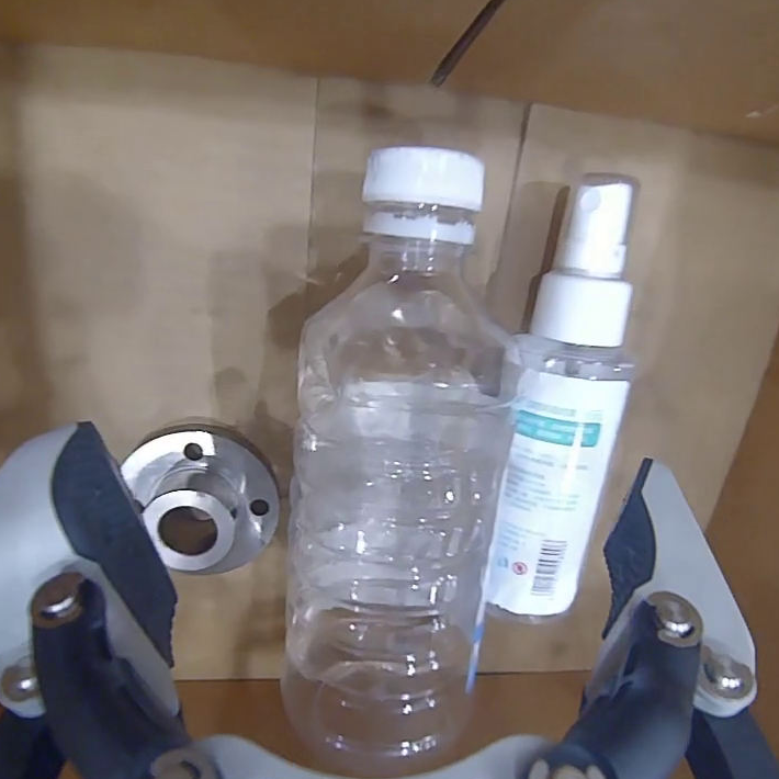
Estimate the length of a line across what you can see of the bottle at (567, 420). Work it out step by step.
True span ≈ 14.5 cm
Edge pixels: (543, 622), (597, 175)
Span in the image = √((597 - 543)² + (622 - 175)²) = 450 px
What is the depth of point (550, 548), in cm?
17.1
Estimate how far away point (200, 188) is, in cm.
15.8
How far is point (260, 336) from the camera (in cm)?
17.6
